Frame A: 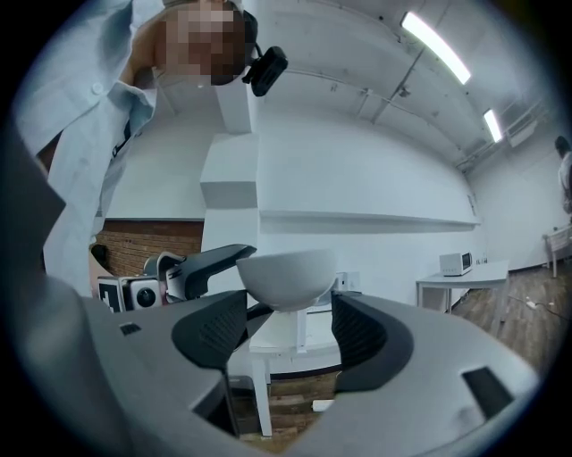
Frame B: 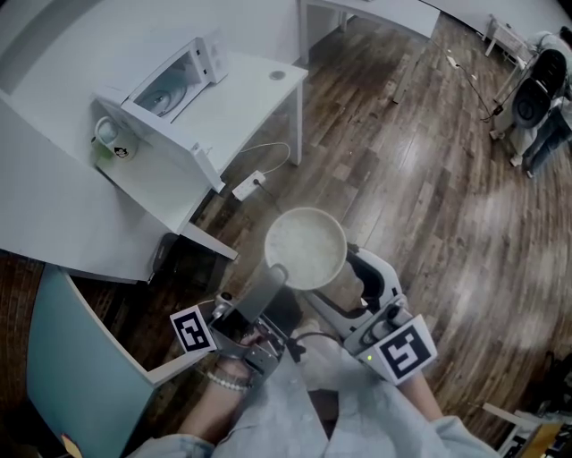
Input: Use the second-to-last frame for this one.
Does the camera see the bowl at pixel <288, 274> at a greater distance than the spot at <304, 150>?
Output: No.
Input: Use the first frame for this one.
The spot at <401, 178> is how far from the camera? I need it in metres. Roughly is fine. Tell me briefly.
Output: Estimated at 1.3 meters.
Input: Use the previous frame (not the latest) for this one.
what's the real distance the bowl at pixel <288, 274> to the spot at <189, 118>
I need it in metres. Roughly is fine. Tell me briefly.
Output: Best guess: 2.3 meters.
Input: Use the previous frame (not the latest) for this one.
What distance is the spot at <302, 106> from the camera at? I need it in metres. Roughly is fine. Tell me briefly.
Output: Its depth is about 1.4 meters.
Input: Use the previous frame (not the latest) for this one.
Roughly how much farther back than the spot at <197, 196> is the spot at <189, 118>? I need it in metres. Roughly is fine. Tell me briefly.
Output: About 0.3 meters.
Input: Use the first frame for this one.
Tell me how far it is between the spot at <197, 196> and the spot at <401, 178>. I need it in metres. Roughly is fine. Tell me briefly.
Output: That's roughly 2.1 meters.
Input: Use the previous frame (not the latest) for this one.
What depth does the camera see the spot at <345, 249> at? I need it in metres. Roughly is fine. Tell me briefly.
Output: About 1.1 meters from the camera.
